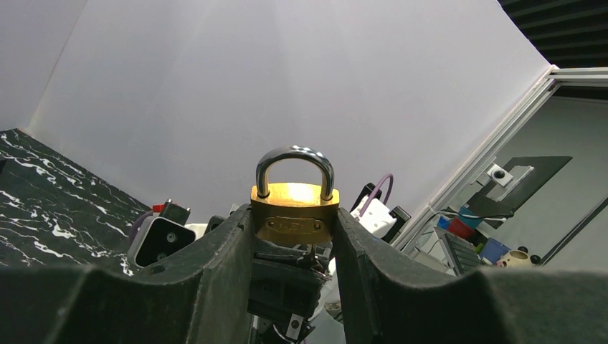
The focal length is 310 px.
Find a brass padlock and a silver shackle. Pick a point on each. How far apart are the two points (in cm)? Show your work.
Brass padlock: pixel (294, 207), depth ≈ 12.8 cm
Silver shackle: pixel (292, 152), depth ≈ 11.5 cm
Gap across the image ≈ 2.2 cm
Depth gap = 12.8 - 11.5 = 1.3 cm
Total distance = sqrt(gap across the image^2 + depth gap^2) = sqrt(2.2^2 + 1.3^2) = 2.6 cm
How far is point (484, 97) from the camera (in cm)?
81.5
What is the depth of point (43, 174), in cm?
70.1
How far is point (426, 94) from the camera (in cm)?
79.9
